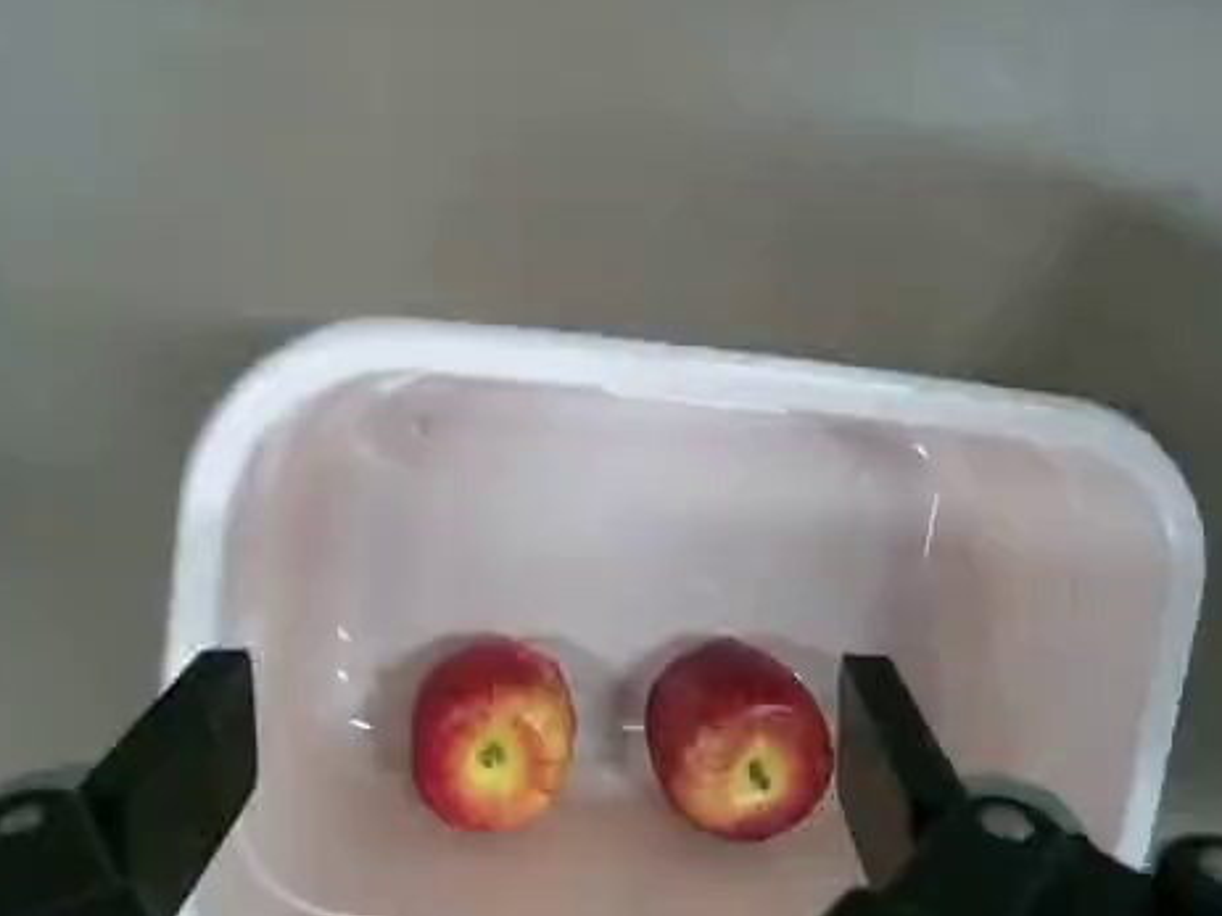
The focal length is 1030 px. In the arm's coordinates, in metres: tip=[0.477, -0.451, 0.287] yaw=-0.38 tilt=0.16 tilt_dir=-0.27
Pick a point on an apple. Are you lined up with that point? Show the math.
Apple: at (740, 735)
Spot straight below the gripper: (493, 388)
Gap right in the image ≈ 0.091 m
Gap up in the image ≈ -0.131 m
Image right, in the arm's axes = (cos(yaw), sin(yaw)) = (cos(-0.38), sin(-0.38)) = (0.929, -0.371)
Image up, in the arm's axes = (-sin(yaw), cos(yaw)) = (0.371, 0.929)
Move = gap right × image right + gap up × image up = 0.091 × (0.929, -0.371) + (-0.131) × (0.371, 0.929) = (0.036, -0.155) m
Target = tip + move = (0.477, -0.451) + (0.036, -0.155) = (0.513, -0.606) m
Distance to move = √(0.036² + (-0.155)²) = 0.159 m
Lined up (within 0.02 m)? 0.159 ≥ 0.02, so no
